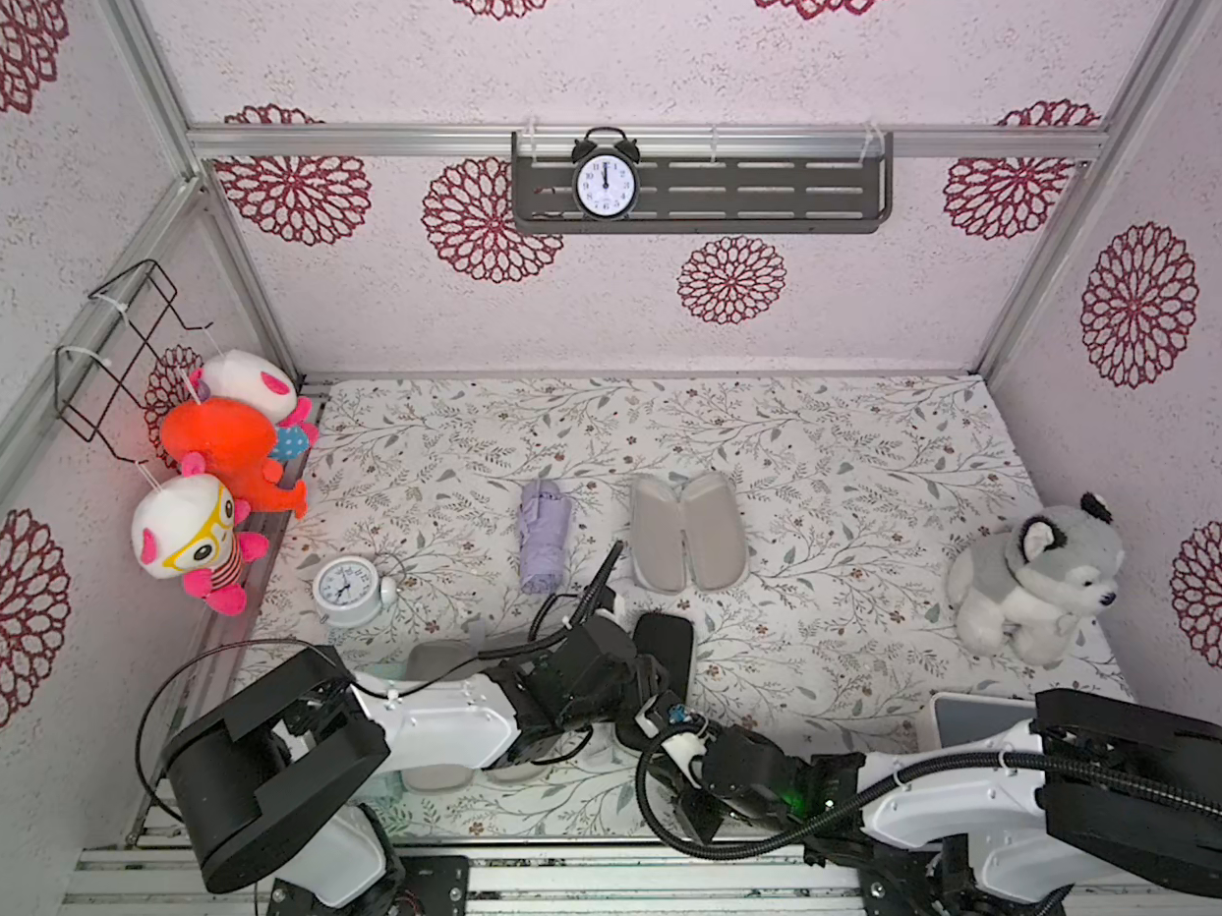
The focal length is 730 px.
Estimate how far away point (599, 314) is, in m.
1.20
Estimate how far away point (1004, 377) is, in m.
1.25
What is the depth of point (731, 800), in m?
0.64
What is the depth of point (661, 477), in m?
1.11
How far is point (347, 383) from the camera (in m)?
1.24
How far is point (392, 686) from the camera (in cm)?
53.1
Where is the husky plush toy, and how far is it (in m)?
(1019, 593), 0.858 m
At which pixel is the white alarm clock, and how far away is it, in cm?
(348, 590), 94.6 cm
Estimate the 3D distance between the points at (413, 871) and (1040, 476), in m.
1.03
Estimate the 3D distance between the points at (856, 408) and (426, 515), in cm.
70.8
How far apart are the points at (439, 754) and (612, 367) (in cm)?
81.9
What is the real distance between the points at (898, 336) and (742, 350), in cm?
26.2
